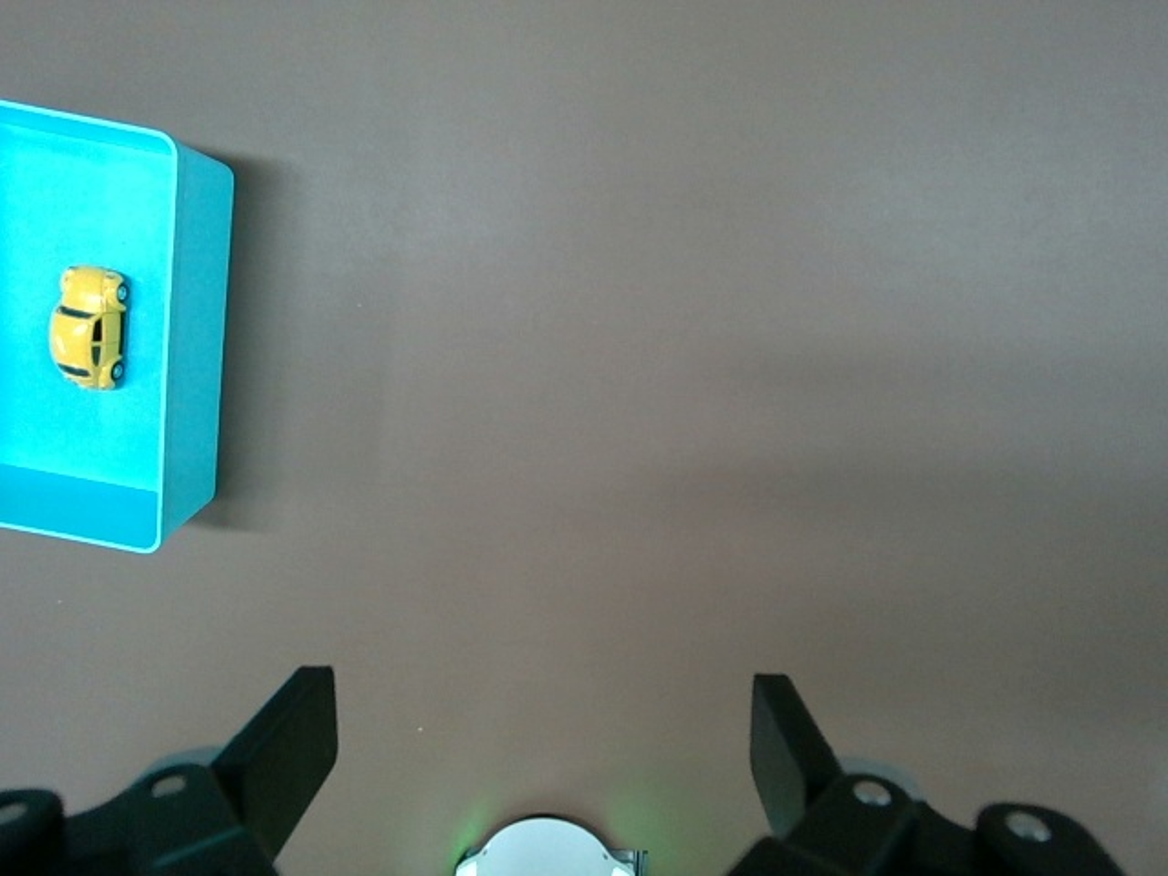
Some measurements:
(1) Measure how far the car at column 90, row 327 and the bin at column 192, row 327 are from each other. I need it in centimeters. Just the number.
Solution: 10.4
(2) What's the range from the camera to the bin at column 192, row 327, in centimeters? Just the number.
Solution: 56.0
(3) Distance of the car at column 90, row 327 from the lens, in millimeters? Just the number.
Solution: 586
